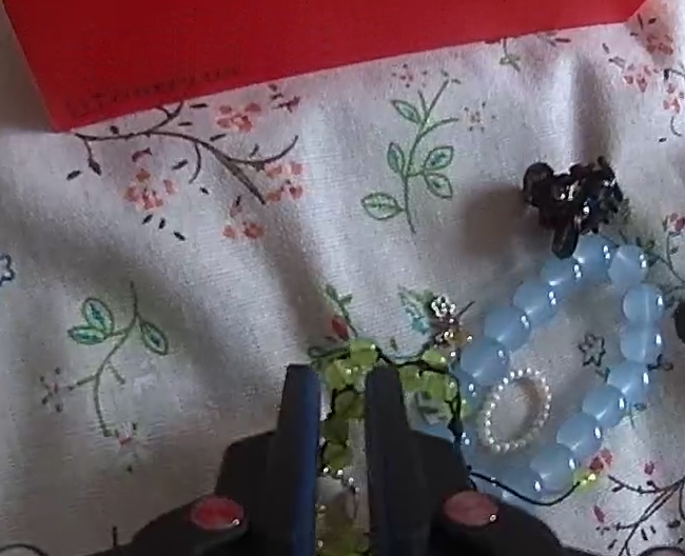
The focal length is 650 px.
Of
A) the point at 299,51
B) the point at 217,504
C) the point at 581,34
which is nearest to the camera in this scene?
the point at 217,504

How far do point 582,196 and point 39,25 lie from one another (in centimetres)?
12.7

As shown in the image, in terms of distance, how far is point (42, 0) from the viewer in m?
0.096

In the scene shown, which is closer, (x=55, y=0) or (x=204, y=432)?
(x=55, y=0)

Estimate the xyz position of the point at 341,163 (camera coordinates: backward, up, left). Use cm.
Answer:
(-15.2, 2.7, 0.0)

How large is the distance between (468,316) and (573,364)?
32 millimetres

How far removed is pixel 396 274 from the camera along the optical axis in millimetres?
151

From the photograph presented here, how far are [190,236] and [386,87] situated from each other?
0.201 ft

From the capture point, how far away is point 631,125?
0.172 meters

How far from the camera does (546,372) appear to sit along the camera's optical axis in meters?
0.155

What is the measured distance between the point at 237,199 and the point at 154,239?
21mm

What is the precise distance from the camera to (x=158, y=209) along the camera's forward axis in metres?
0.139

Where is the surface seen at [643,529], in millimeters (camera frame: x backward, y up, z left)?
(-148, -67, -78)

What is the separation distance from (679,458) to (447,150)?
10.6 centimetres

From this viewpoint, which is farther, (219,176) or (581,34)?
(581,34)

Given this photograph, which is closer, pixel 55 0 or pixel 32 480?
pixel 55 0

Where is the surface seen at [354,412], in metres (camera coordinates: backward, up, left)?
(-0.132, -0.028, -0.002)

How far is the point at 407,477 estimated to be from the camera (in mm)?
87

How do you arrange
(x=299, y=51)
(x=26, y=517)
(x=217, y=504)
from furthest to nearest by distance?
(x=299, y=51), (x=26, y=517), (x=217, y=504)

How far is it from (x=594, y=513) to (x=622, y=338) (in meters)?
0.047

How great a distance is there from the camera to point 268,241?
14.4cm

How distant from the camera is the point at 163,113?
0.146 m

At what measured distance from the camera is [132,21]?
0.366ft
